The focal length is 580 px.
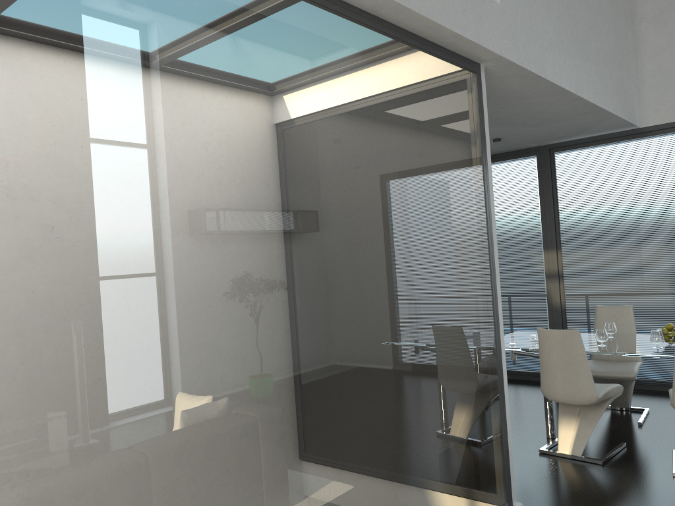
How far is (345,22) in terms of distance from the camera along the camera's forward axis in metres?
2.54

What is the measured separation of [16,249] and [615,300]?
608 cm

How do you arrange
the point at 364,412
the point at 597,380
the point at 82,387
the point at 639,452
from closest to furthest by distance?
the point at 82,387, the point at 364,412, the point at 639,452, the point at 597,380

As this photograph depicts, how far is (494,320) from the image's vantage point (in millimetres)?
3482

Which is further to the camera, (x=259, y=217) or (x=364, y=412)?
(x=364, y=412)

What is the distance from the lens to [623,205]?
6119 mm

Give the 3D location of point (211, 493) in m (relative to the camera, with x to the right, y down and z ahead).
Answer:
(-0.40, 0.77, 1.86)

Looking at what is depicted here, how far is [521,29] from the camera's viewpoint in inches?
145

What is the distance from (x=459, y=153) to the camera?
10.7 feet

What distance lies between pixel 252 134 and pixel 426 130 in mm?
1214

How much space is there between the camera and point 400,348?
2.72m

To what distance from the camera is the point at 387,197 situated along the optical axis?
2712mm

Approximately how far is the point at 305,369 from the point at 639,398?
4770 mm

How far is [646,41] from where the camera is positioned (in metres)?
5.93

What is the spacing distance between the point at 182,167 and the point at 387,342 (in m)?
1.26

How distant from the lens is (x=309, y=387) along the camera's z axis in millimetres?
2234

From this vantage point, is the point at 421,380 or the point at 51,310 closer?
the point at 51,310

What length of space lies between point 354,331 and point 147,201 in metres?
1.07

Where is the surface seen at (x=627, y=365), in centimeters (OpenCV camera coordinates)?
(250, 97, 504)

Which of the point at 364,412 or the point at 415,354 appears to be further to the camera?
the point at 415,354

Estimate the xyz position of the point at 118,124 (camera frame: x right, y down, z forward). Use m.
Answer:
(-0.63, -0.37, 1.69)

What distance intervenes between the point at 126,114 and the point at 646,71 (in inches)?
230

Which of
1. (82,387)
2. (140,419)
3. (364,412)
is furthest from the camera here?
(364,412)
